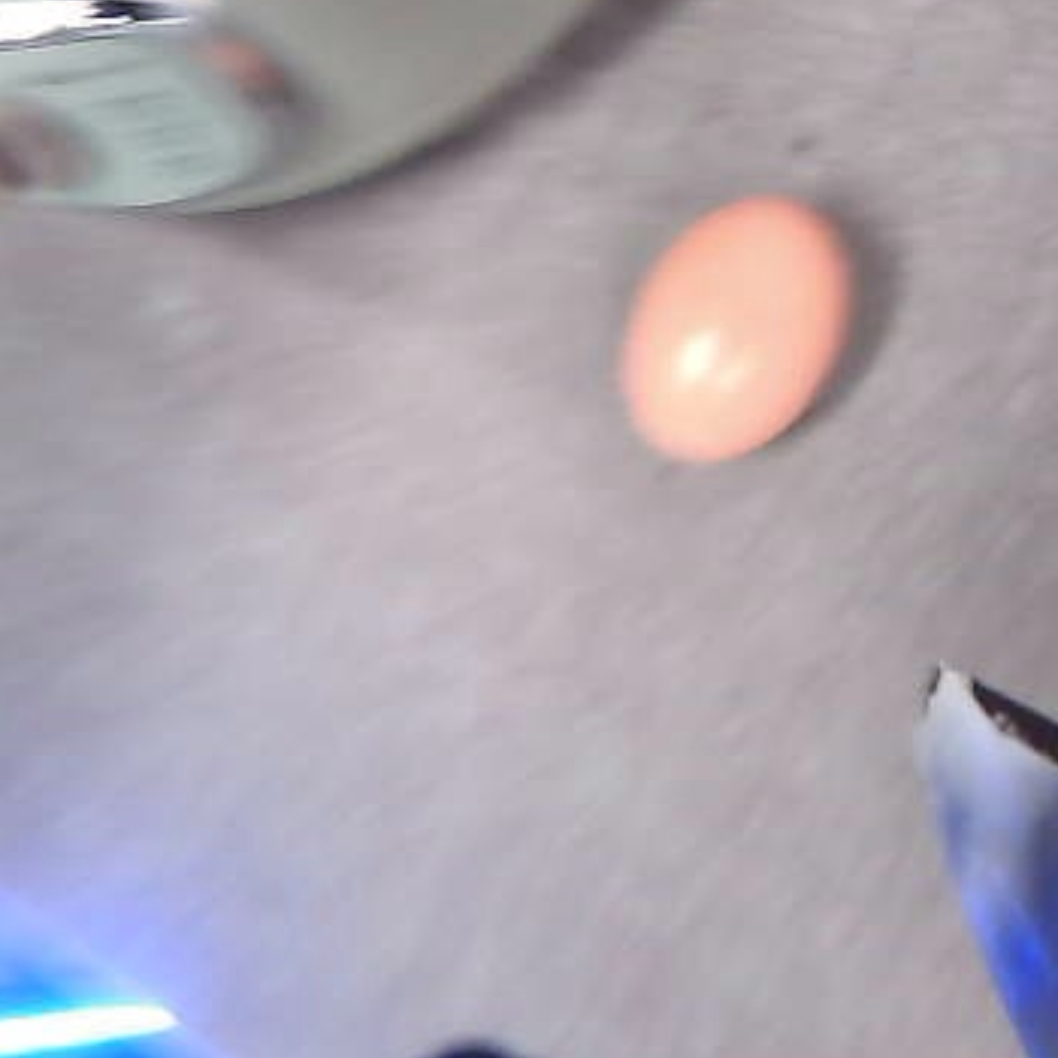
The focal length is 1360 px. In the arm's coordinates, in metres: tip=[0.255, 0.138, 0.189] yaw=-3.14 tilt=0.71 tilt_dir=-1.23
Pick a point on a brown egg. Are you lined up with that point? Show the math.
Brown egg: at (742, 312)
Going straight down, the gripper lands at: (672, 786)
Gap right in the image ≈ 0.022 m
Gap up in the image ≈ 0.094 m
Image right, in the arm's axes = (cos(yaw), sin(yaw)) = (cos(-3.14), sin(-3.14)) = (-1.000, -0.002)
Image up, in the arm's axes = (-sin(yaw), cos(yaw)) = (0.002, -1.000)
Move = gap right × image right + gap up × image up = 0.022 × (-1.000, -0.002) + 0.094 × (0.002, -1.000) = (-0.022, -0.094) m
Target = tip + move = (0.255, 0.138) + (-0.022, -0.094) = (0.233, 0.044) m
Distance to move = √((-0.022)² + (-0.094)²) = 0.097 m
Lined up (within 0.02 m)? 0.097 ≥ 0.02, so no
